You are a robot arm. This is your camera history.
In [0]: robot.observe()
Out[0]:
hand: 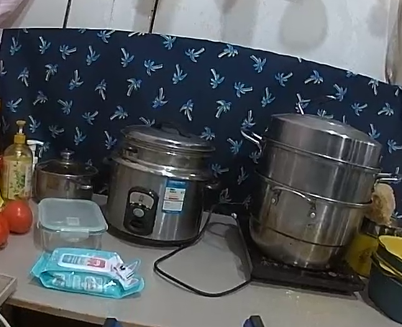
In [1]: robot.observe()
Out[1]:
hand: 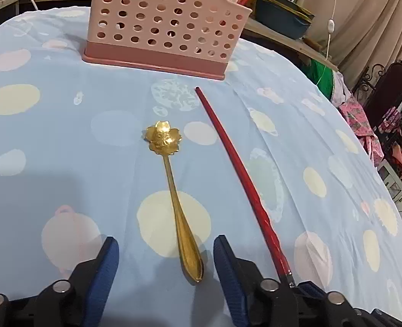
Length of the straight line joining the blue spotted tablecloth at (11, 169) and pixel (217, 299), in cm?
15.6 cm
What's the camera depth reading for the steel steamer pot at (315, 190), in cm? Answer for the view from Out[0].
78.6 cm
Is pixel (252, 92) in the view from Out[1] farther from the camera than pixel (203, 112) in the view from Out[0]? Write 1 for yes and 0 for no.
0
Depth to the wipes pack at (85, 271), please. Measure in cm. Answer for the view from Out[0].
63.1 cm
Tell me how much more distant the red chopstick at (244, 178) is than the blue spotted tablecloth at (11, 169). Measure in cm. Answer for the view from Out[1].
6.6 cm
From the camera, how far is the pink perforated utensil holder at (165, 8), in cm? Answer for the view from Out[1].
21.3 cm
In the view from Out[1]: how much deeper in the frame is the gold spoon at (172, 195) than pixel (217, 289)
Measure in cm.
3.3 cm
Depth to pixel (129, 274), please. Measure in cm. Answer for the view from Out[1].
11.0 cm
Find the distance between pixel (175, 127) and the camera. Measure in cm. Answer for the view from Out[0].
113.1 cm
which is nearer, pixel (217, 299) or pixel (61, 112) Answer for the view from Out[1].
pixel (217, 299)
